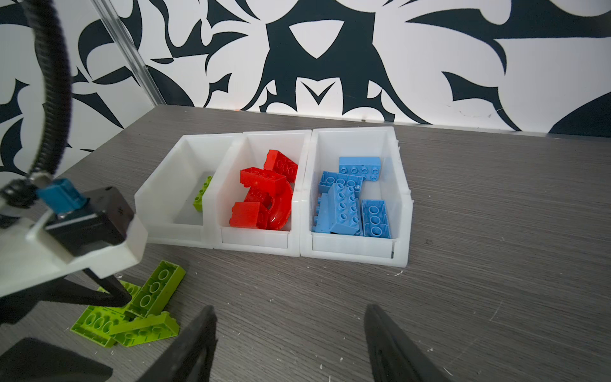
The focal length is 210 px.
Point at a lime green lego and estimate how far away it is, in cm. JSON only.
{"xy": [155, 328], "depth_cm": 24.2}
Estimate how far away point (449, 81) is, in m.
0.408
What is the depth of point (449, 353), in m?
0.207
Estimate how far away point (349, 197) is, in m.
0.280
